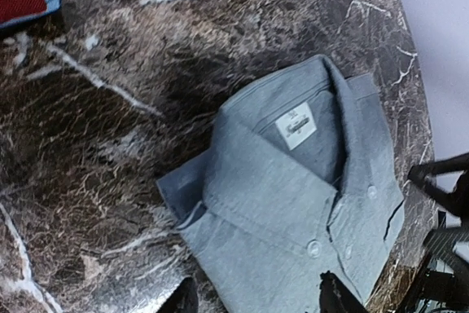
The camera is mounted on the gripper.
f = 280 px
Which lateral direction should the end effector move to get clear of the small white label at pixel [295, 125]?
Left
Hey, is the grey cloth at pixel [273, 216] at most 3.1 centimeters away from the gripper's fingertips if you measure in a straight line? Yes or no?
No
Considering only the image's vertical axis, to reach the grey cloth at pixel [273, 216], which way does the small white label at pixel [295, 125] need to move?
Down
